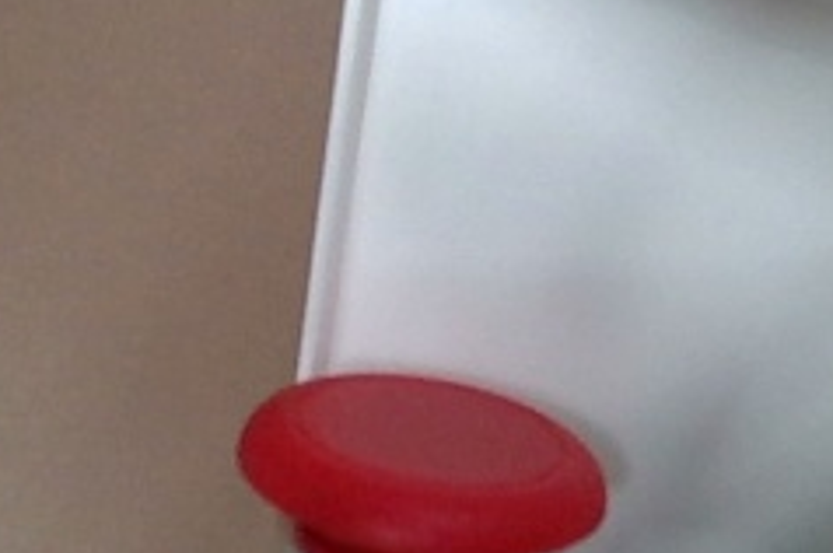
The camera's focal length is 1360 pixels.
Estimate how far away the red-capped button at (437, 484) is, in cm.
14.8
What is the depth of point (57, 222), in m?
0.317
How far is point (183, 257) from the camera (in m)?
0.315
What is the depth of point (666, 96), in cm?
18.1
